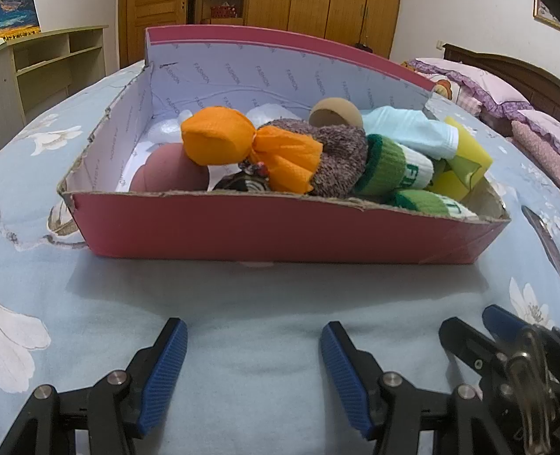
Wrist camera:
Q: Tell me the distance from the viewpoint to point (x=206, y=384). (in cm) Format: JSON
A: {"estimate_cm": 9.0}
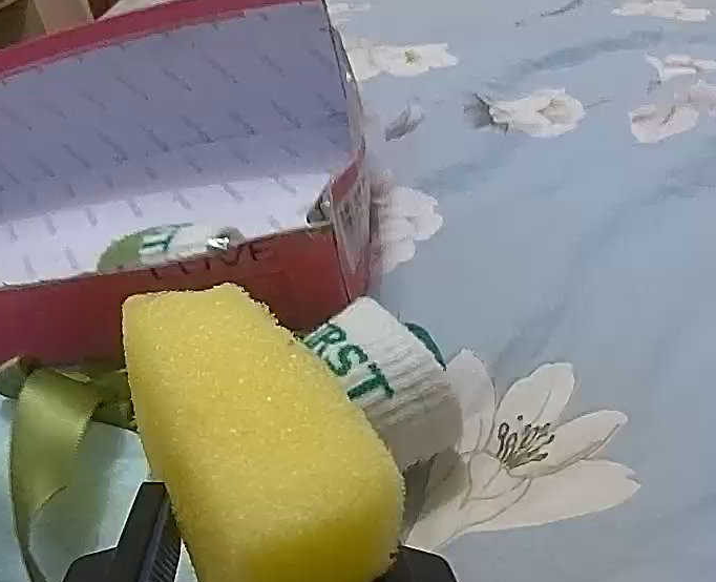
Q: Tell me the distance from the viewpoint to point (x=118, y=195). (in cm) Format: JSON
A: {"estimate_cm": 33.7}
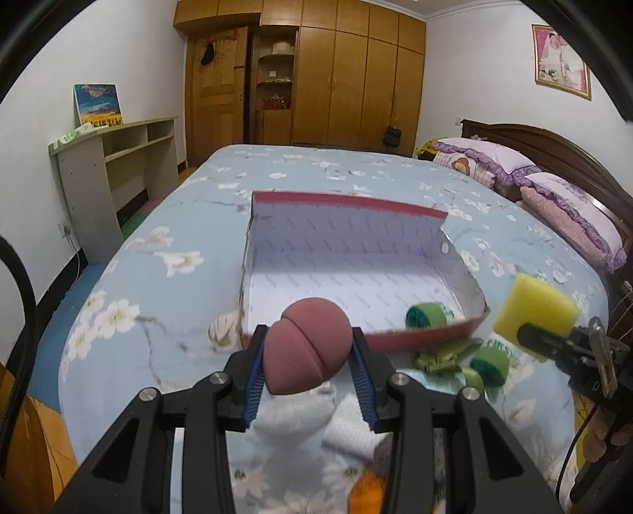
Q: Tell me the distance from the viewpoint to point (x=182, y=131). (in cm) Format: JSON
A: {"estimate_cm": 263.5}
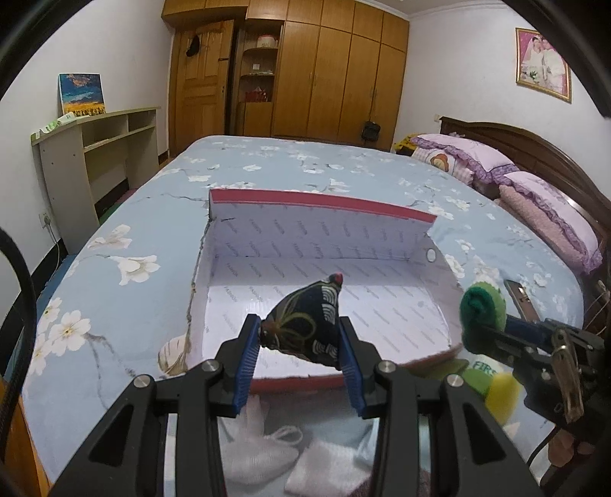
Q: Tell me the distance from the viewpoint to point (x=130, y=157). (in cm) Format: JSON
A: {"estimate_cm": 158.2}
